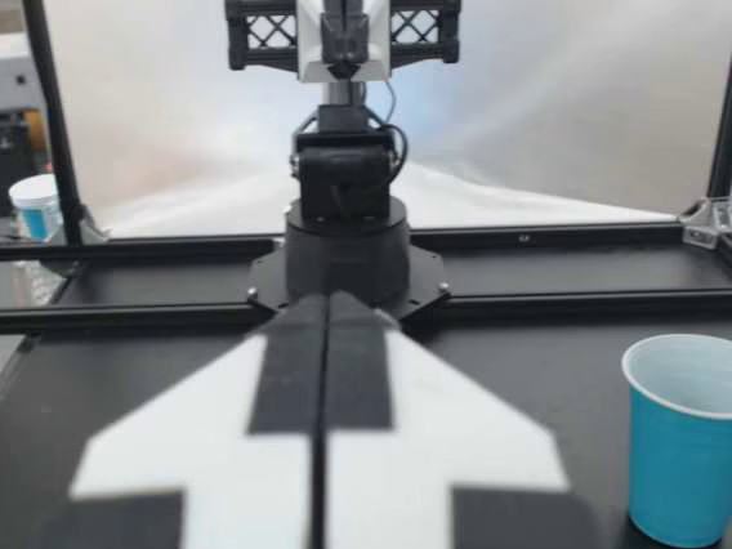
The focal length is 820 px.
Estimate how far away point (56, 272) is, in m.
0.949
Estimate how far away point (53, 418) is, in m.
0.681
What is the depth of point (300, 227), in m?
0.766
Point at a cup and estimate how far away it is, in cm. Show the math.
Location: (681, 438)
Edge pixels: (676, 334), (676, 547)
Span in pixels = 547 - 334 = 213 px
Physical span: about 13.9 cm
Depth = focal length * physical span / span in pixels = 820 * 13.9 / 213 = 53.5 cm
